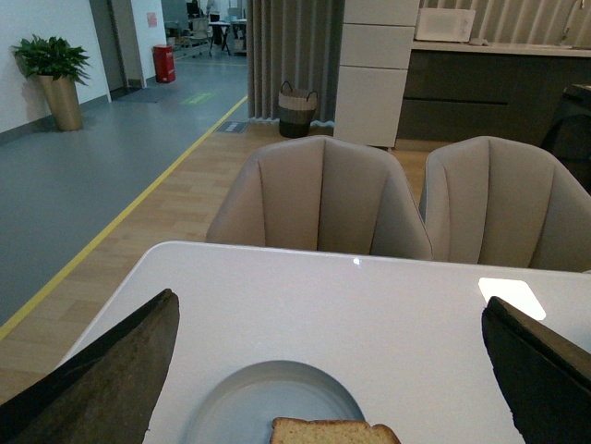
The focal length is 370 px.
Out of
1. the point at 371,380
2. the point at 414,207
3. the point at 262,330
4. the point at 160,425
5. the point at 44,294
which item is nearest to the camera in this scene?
the point at 160,425

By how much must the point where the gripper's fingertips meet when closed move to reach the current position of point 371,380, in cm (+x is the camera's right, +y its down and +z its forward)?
(9.2, 18.1, 38.4)

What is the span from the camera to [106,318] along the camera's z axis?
0.582 metres

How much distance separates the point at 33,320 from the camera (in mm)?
1523

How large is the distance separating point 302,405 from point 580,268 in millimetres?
775

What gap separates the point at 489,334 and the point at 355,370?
1.443 ft

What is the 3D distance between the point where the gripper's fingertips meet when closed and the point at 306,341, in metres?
0.469

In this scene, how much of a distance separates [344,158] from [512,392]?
77.1cm

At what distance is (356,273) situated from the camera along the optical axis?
70.4 cm

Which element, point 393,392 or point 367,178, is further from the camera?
point 367,178

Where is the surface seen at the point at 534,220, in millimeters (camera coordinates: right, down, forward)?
(583, -16, 891)

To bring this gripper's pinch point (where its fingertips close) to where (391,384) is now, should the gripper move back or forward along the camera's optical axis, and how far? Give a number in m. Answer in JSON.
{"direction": "forward", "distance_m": 0.381}

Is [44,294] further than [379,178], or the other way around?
[44,294]

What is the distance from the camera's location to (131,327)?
80 mm

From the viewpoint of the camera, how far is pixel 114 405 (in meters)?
0.071

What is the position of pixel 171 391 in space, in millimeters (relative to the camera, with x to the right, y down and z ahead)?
(-157, 208, 464)

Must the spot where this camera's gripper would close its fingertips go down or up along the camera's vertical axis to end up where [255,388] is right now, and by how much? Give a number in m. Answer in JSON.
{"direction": "down", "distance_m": 0.185}

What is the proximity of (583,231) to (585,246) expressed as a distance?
0.034 m

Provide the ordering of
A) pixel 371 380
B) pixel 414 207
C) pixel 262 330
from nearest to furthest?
pixel 371 380
pixel 262 330
pixel 414 207

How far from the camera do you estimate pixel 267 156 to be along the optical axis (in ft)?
2.707

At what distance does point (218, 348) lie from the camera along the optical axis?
532 mm

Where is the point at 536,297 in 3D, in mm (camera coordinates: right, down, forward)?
(431, 125, 654)

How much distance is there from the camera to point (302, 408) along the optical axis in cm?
44.4

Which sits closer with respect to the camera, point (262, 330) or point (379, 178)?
point (262, 330)

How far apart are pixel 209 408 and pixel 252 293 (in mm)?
230

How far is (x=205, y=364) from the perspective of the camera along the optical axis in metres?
0.503
